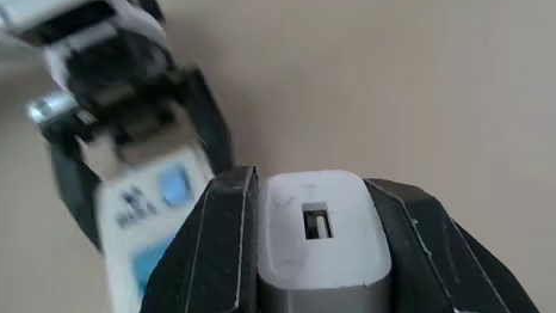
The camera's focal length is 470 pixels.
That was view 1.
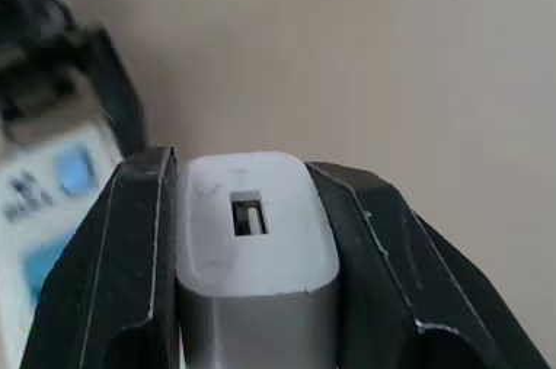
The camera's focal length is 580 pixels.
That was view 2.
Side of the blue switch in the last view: left.
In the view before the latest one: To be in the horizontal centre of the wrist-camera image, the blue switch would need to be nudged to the right.
